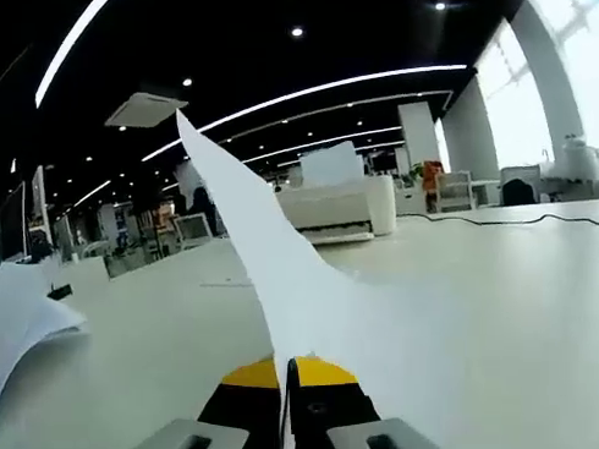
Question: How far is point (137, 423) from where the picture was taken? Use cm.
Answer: About 11.2 centimeters

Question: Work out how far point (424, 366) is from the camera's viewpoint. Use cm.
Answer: About 14.8 centimeters

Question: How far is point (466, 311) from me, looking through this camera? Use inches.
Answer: About 8.0 inches

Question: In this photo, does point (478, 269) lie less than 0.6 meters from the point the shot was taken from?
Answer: Yes

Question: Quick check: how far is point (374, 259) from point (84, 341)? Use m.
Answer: About 0.490 meters

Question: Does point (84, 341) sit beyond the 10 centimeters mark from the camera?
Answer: Yes

